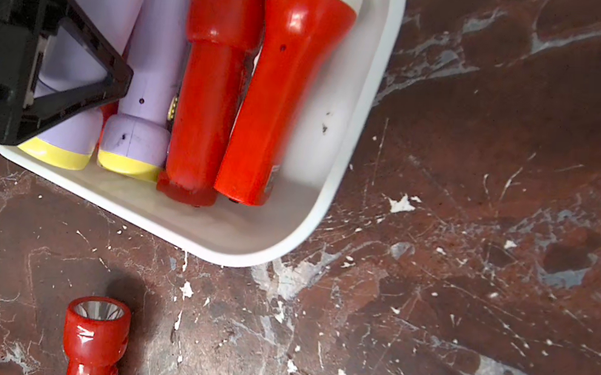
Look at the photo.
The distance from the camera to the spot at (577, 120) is 239 millimeters.
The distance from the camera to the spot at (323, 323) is 255 millimeters.
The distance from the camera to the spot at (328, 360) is 253 millimeters.
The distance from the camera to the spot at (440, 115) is 249 millimeters.
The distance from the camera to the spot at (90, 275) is 287 millimeters.
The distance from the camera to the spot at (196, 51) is 237 millimeters.
